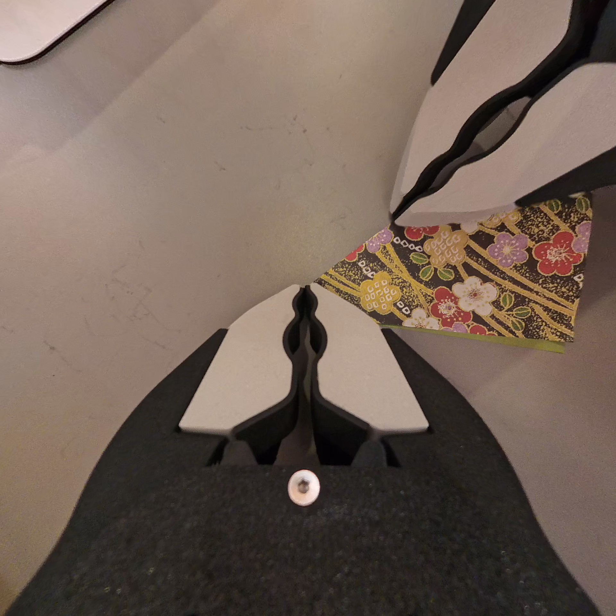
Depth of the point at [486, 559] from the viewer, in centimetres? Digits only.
4.1

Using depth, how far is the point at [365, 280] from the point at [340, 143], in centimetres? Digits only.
8.8

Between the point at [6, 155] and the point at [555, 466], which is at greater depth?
point at [6, 155]

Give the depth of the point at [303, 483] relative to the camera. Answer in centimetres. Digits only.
5.2

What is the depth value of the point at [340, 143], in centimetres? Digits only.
16.1

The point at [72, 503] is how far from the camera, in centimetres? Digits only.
13.5

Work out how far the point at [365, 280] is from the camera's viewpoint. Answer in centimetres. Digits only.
14.6

